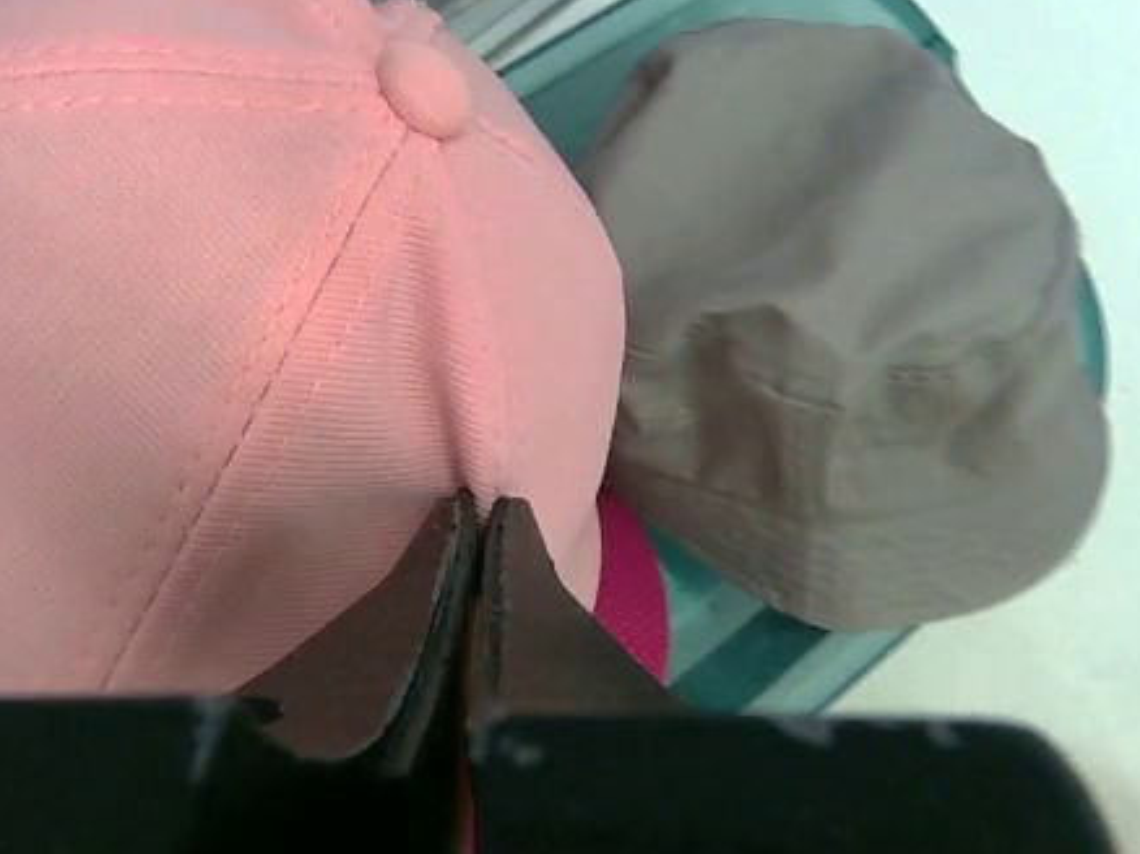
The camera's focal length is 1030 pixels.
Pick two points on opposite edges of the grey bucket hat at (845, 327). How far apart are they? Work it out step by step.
Actual size: about 20.7 cm
Edges: (815, 28), (875, 626)
Size in pixels = sqrt((875 - 815)^2 + (626 - 28)^2) = 601 px
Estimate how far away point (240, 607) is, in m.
0.127
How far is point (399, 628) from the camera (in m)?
0.092
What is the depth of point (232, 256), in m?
0.125
